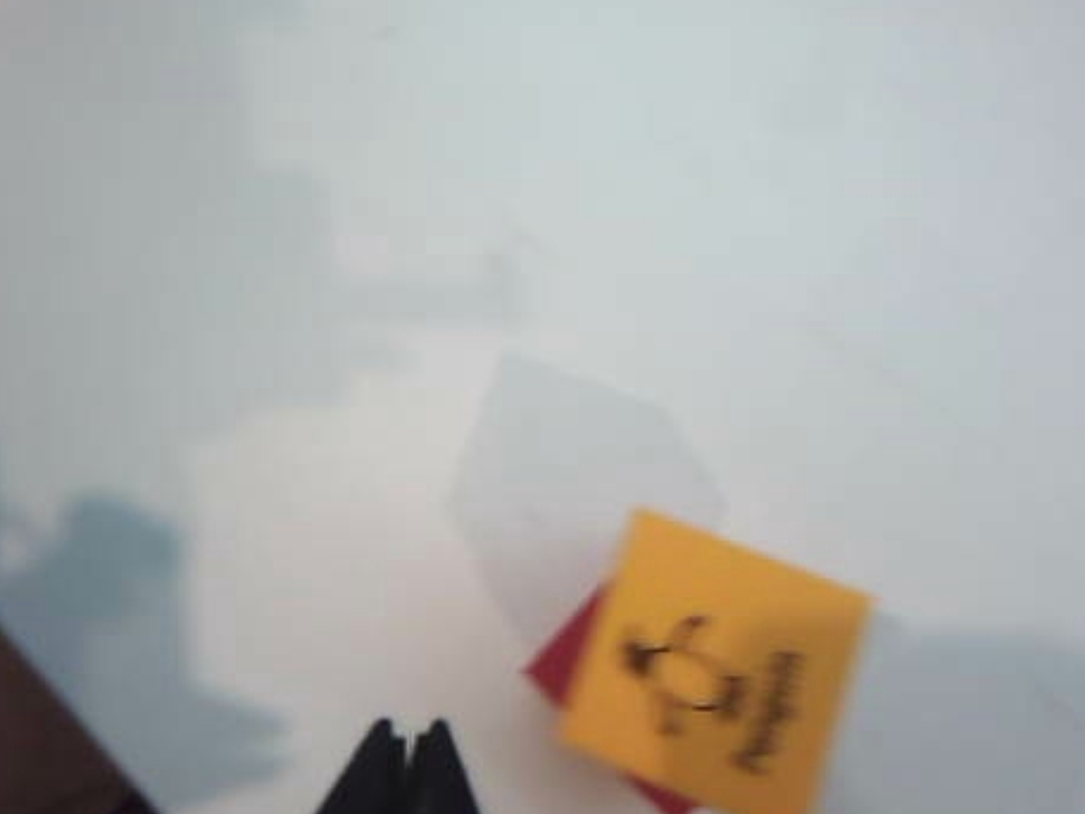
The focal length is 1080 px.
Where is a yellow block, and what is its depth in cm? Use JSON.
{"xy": [722, 648], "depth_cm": 20.4}
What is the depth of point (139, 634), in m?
0.322
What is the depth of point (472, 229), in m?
0.331
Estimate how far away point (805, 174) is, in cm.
31.8
